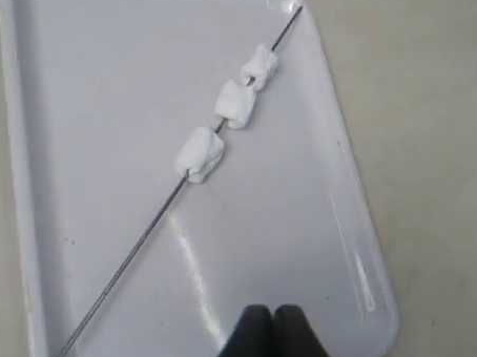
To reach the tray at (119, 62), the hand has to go left.
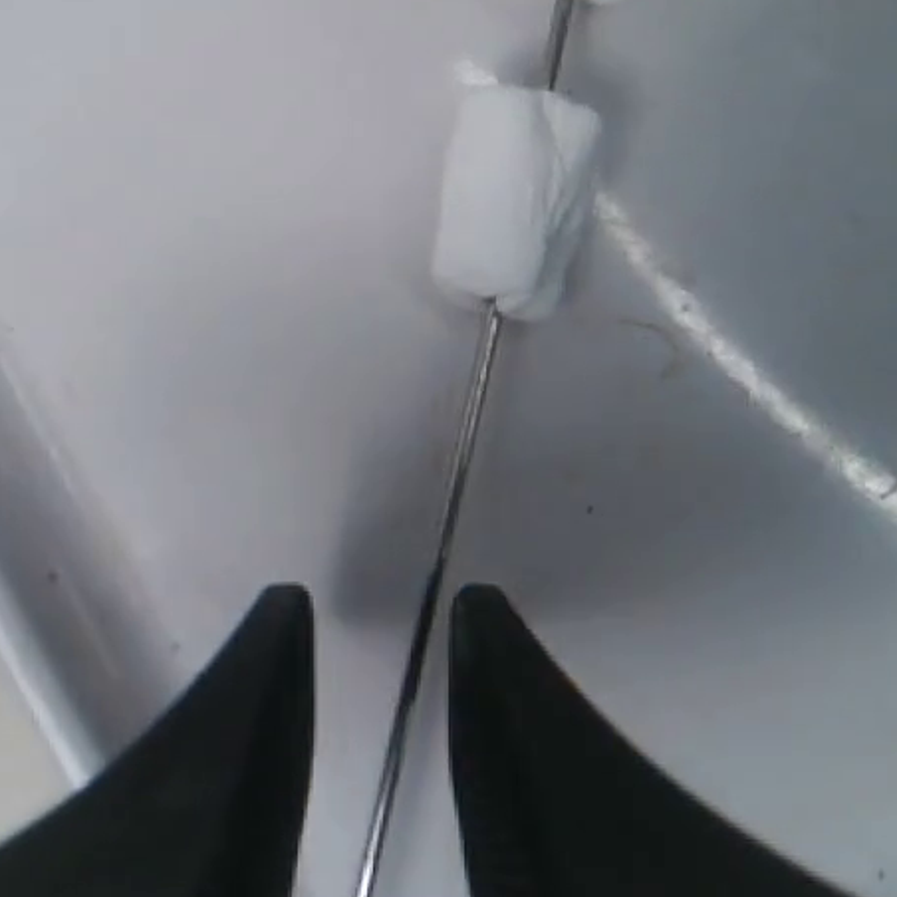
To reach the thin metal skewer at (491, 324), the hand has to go right.
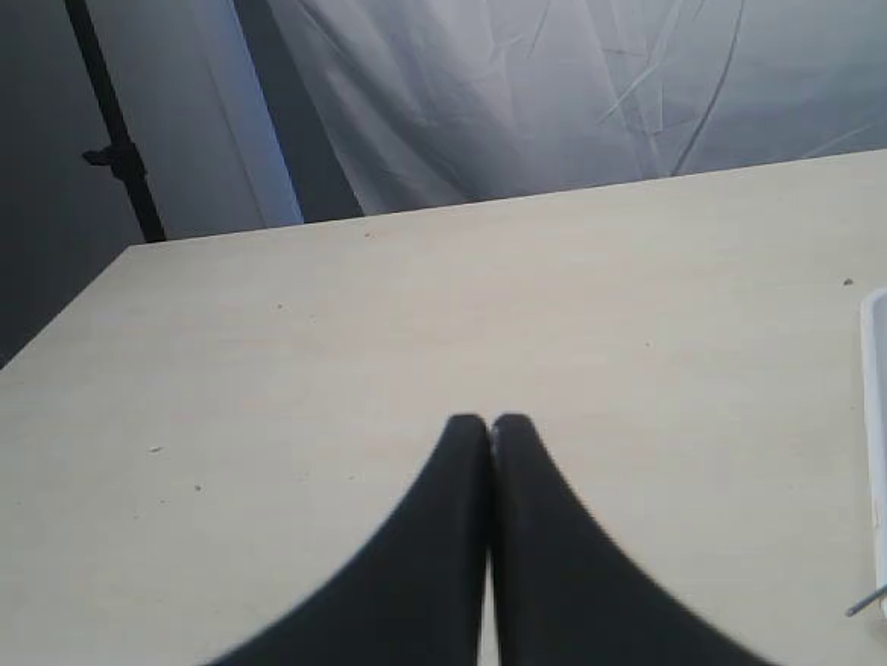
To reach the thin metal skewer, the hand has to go right.
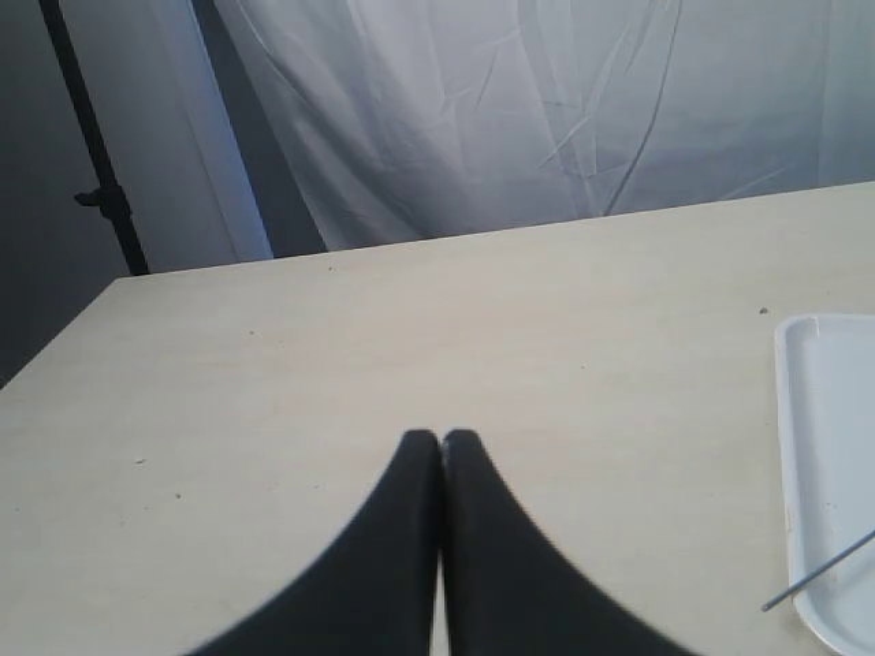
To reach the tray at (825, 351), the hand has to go right.
